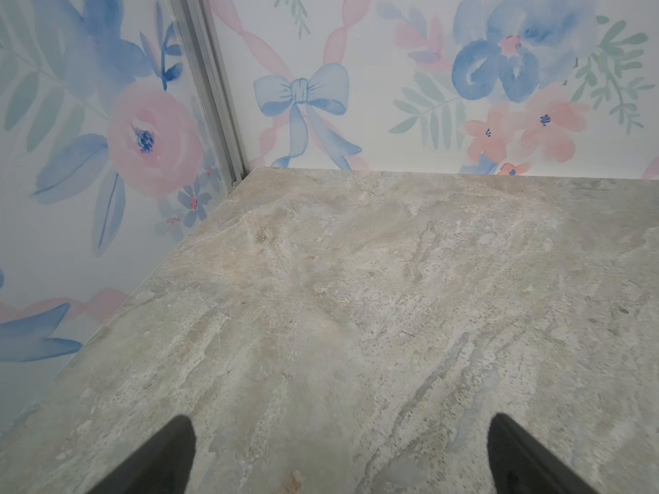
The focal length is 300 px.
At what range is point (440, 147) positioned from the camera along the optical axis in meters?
0.432

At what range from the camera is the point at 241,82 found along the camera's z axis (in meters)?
0.453

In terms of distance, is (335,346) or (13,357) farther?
(13,357)

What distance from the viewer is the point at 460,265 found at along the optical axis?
0.277 meters

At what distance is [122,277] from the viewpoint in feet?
1.131

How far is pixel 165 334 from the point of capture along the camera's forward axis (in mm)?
248

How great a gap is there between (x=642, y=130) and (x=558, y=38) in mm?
156

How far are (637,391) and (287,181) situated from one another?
0.402 metres

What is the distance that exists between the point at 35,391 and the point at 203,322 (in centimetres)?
16.1

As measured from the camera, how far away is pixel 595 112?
367 mm

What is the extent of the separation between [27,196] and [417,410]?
33.6 cm

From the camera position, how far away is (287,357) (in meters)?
0.221

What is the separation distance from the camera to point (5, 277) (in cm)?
24.5

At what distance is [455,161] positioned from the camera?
1.435 feet

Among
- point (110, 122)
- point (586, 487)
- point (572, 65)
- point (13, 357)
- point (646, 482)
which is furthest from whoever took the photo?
point (572, 65)

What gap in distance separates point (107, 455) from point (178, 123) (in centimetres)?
35.8

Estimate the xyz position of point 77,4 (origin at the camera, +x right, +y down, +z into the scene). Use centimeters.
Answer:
(-22.5, -20.3, 28.7)

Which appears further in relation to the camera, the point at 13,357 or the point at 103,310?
the point at 103,310

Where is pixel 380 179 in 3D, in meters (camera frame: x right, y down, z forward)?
(0.071, -0.087, 0.420)

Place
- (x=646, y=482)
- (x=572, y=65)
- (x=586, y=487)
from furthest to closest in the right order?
1. (x=572, y=65)
2. (x=646, y=482)
3. (x=586, y=487)

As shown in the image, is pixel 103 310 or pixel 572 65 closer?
pixel 103 310

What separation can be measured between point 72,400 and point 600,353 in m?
0.363

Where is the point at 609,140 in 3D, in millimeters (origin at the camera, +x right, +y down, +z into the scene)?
(362, -129, 378)
